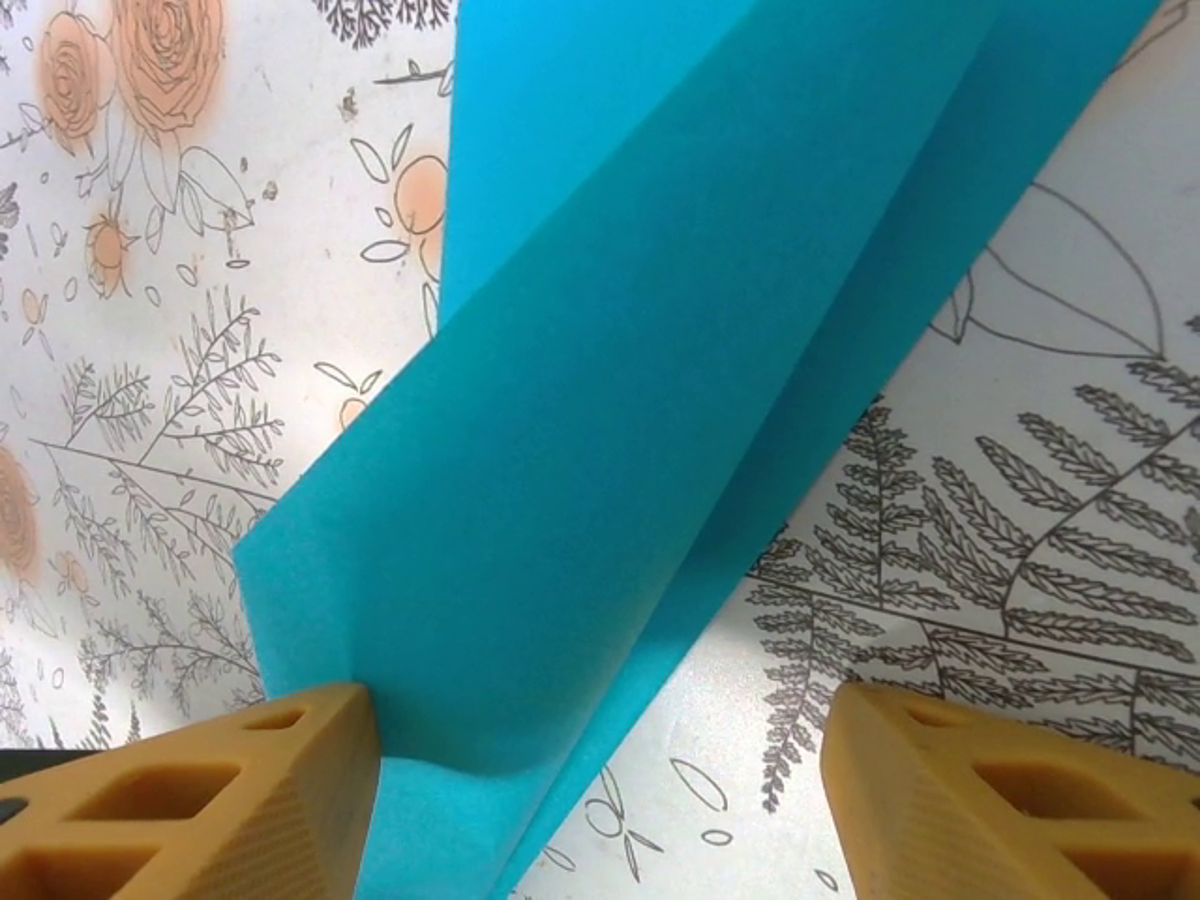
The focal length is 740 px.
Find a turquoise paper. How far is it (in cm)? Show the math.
Position in the image: (473, 561)
Opposite edges: (453, 322), (728, 479)
Apparent size = sqrt((728 - 453)^2 + (479 - 322)^2) = 317 px
Real size: about 3.6 cm
Depth = focal length * real size / apparent size = 740 * 3.6 / 317 = 8.4 cm
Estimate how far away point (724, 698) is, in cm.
10.2
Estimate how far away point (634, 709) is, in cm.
10.8
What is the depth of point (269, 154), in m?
0.133
